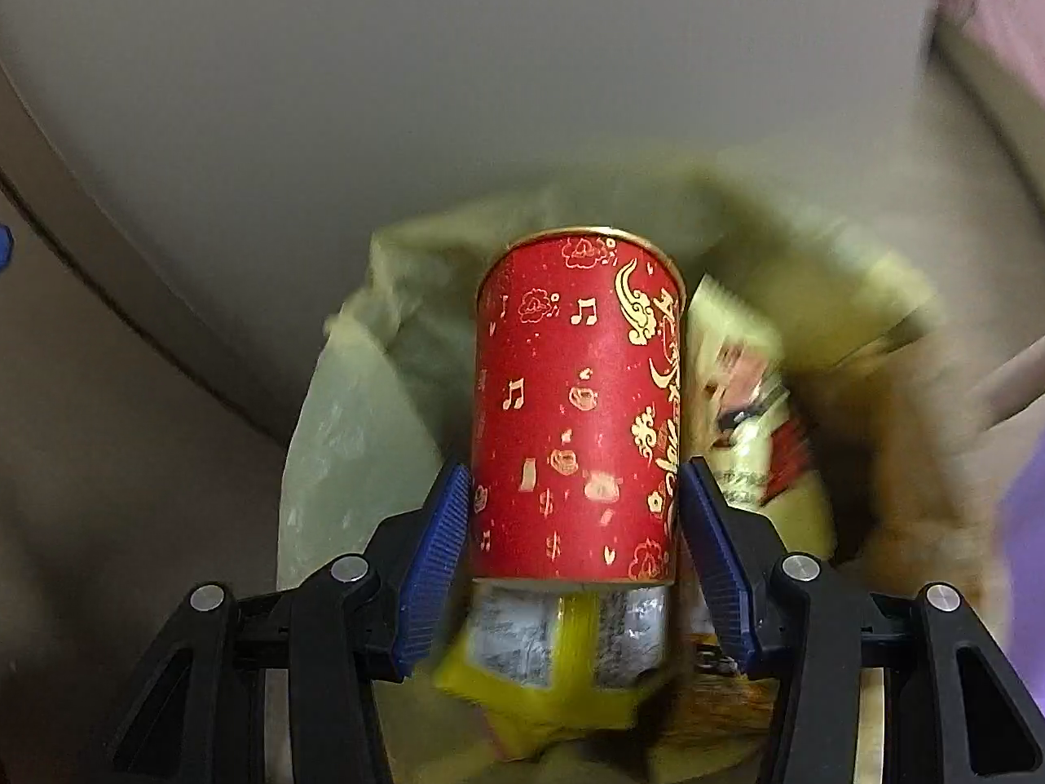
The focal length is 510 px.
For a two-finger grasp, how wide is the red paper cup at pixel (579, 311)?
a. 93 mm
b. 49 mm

b

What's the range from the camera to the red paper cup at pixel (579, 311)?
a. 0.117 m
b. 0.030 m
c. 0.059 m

a

